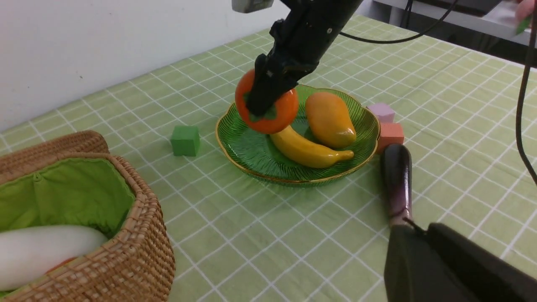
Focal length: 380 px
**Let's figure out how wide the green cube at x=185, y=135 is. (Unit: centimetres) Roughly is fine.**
4 centimetres

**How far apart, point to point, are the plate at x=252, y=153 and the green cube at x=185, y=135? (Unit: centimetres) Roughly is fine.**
10 centimetres

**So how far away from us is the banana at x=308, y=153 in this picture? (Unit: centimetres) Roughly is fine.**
51 centimetres

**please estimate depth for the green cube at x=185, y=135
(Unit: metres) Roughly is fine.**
0.54 metres

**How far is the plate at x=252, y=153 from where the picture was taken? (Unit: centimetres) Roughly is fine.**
55 centimetres

